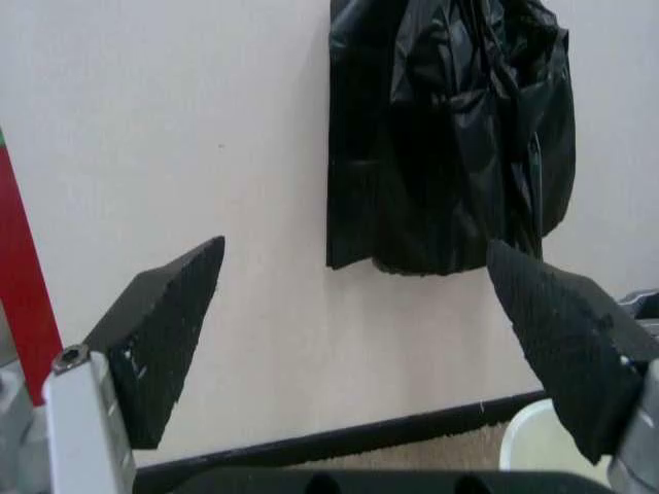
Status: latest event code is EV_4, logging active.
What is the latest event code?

The latest event code is EV_4.

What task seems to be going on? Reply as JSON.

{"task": "picking up a plastic bag from the table"}

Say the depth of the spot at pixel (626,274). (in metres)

0.712 m

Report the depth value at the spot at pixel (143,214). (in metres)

0.490 m

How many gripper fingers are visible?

There are two gripper fingers visible.

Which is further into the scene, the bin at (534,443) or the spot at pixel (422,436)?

the spot at pixel (422,436)

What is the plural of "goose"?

Geese

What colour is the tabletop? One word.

White

